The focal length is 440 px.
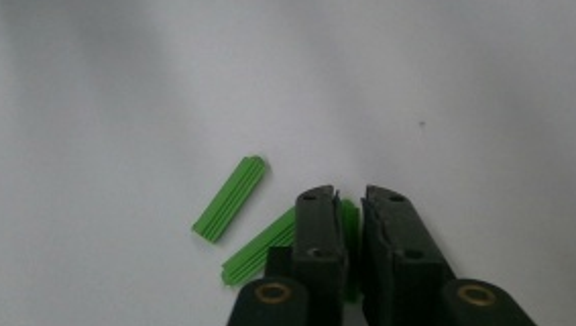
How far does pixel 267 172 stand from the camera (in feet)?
0.397

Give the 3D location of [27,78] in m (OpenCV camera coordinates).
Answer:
(-0.079, -0.026, 0.138)

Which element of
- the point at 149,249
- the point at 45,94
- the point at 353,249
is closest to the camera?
the point at 353,249

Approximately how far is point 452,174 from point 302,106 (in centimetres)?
4.5

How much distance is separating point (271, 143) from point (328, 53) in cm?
3.3

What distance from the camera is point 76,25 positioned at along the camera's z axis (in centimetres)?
14.5

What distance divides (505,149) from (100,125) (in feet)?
0.374

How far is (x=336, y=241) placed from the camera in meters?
0.077

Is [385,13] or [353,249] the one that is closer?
[353,249]

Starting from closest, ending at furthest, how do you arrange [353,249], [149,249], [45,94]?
[353,249], [149,249], [45,94]

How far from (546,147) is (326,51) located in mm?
67

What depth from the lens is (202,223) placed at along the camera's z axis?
0.370 feet

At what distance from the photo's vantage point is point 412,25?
0.443ft

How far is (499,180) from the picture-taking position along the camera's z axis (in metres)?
0.115

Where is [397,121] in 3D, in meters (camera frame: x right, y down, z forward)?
(0.031, -0.012, 0.124)

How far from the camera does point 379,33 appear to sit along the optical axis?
0.442 ft

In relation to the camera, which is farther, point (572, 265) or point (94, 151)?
point (94, 151)

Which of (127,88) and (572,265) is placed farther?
(127,88)

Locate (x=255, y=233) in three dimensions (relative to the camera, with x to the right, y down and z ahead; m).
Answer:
(-0.008, 0.018, 0.115)

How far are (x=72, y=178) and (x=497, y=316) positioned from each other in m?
0.112

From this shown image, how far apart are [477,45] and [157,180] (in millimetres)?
100

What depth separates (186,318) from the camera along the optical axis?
108 millimetres

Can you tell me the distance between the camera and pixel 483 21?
13.4 centimetres
